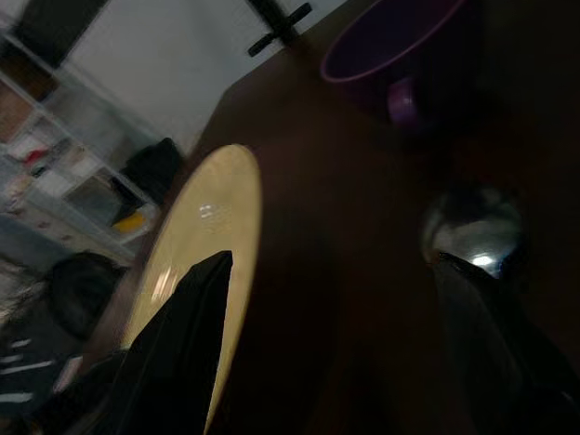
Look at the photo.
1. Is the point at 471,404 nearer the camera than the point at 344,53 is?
Yes
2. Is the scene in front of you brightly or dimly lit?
Dimly lit.
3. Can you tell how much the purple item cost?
No, I can't tell its price from the photo.
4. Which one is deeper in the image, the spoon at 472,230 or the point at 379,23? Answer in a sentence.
The more distant is the point at 379,23.
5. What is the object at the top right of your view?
A purple cup with a handle.
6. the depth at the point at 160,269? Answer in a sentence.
I'd say 0.299 m.
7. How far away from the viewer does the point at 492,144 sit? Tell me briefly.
Somewhere near 0.179 m.
